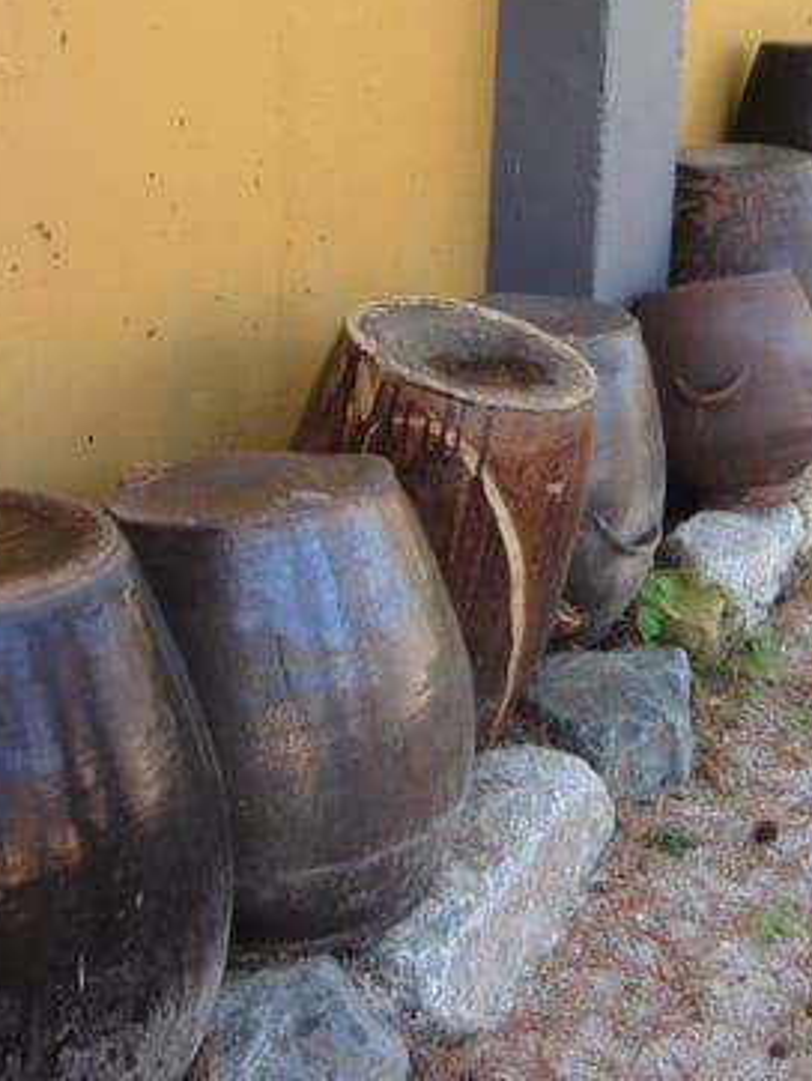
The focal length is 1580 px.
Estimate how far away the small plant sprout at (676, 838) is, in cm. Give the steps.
Endpoints: (645, 833), (700, 846)
Actual span: about 9.9 cm
Apparent span = sqrt((700 - 645)^2 + (846 - 833)^2) = 57 px
Depth = focal length * actual span / apparent span = 1580 * 9.9 / 57 = 274.4 cm
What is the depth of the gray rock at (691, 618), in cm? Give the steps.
Endpoints: (698, 571), (699, 667)
Actual span: about 20.3 cm
Apparent span = sqrt((699 - 698)^2 + (667 - 571)^2) = 96 px
Depth = focal length * actual span / apparent span = 1580 * 20.3 / 96 = 334.1 cm
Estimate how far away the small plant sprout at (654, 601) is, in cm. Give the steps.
Endpoints: (670, 575), (637, 639)
Actual span: about 15.1 cm
Apparent span = sqrt((670 - 637)^2 + (639 - 575)^2) = 72 px
Depth = focal length * actual span / apparent span = 1580 * 15.1 / 72 = 331.4 cm
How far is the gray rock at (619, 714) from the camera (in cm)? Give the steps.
Endpoints: (523, 711), (693, 711)
Actual span: about 31.6 cm
Apparent span = 693 - 523 = 170 px
Depth = focal length * actual span / apparent span = 1580 * 31.6 / 170 = 293.7 cm
